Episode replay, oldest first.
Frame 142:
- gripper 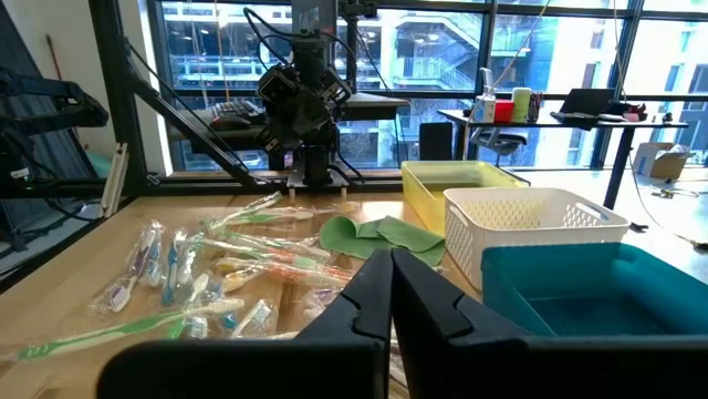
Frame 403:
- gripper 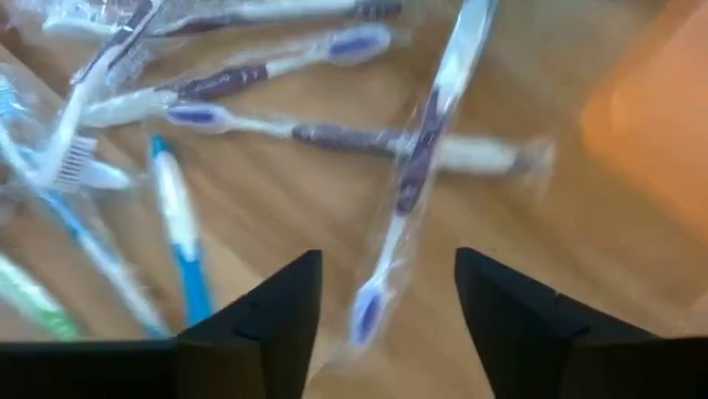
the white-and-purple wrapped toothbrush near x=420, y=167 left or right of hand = right
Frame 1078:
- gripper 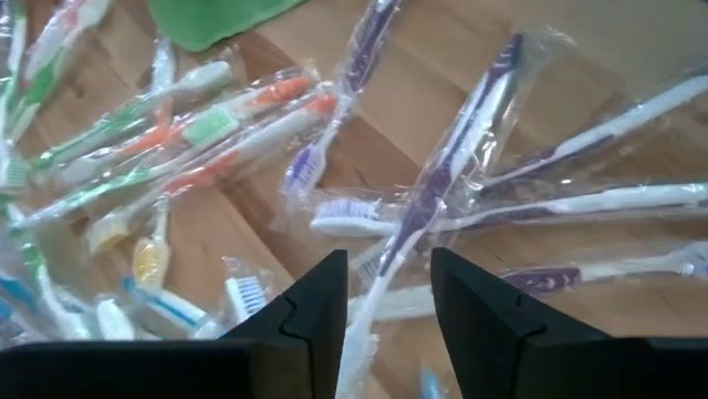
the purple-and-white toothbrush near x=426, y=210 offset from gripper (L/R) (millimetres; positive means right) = 19
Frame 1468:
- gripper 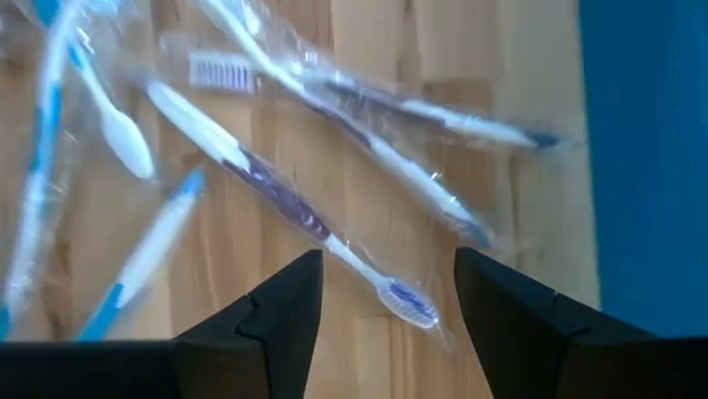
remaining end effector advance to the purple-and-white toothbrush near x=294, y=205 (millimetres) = 67
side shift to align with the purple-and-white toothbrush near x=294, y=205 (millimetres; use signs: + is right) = -43
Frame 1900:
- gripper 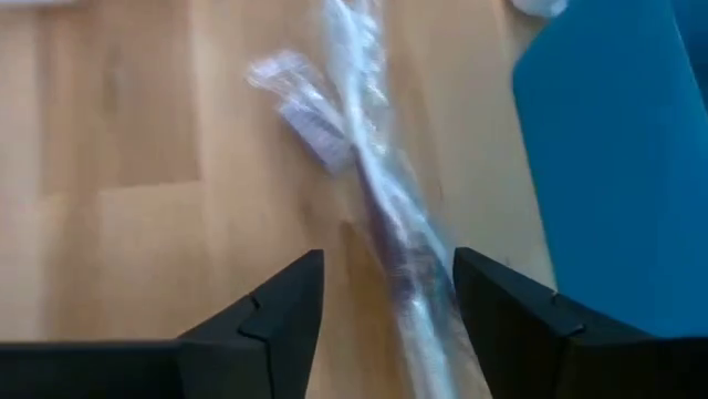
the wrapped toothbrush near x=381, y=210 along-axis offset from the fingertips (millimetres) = 25
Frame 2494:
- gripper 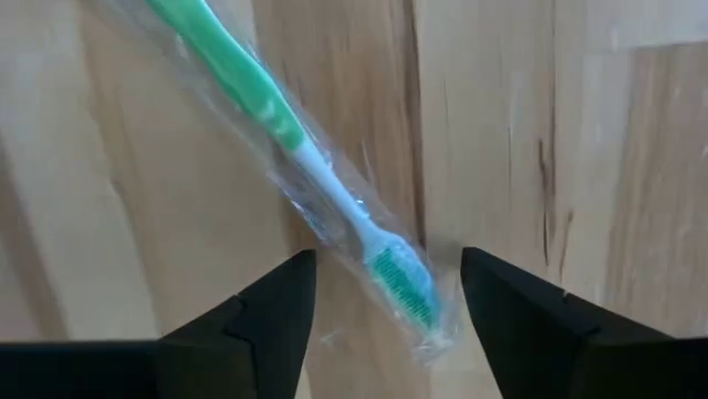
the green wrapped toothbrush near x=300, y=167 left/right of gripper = left
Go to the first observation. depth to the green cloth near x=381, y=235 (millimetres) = 539
